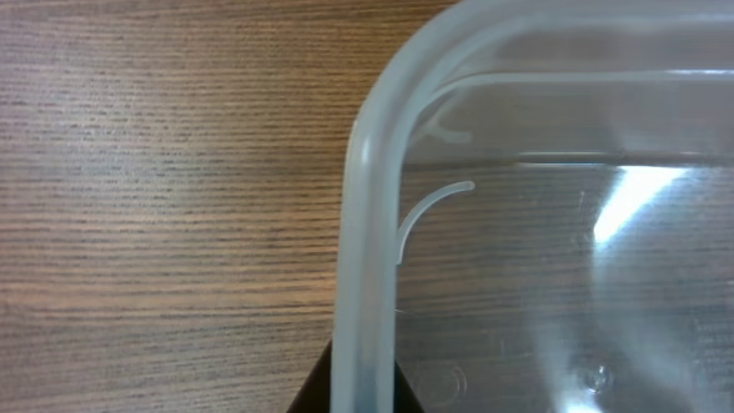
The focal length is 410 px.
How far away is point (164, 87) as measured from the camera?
12.9 cm

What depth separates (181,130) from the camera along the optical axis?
0.131 meters

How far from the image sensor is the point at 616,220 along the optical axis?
14.6 cm

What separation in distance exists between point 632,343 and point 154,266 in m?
0.172

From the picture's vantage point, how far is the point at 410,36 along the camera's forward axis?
13.6 centimetres

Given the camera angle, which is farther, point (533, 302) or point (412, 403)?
point (533, 302)

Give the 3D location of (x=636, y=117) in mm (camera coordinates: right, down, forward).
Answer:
(95, -31, 145)

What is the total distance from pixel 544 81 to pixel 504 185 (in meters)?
0.038

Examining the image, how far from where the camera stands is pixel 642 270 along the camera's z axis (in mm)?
148

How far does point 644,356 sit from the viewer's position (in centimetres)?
15.0

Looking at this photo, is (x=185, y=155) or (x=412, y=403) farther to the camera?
(x=185, y=155)

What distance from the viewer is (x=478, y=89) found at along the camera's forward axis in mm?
139

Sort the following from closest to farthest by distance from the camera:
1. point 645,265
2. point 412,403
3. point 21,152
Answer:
point 412,403 < point 21,152 < point 645,265

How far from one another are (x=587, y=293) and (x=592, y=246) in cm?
1.7

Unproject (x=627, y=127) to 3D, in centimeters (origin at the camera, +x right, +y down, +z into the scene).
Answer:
(9.2, -2.8, 14.5)

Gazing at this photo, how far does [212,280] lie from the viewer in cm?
13.5

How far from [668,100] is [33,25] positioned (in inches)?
8.37

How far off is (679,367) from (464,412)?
0.272 feet

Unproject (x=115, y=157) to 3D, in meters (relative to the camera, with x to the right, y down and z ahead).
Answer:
(-0.081, -0.016, 0.129)

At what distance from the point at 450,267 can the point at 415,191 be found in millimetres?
29

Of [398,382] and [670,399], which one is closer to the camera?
[398,382]

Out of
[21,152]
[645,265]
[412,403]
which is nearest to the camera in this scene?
[412,403]

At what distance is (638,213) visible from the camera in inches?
5.78
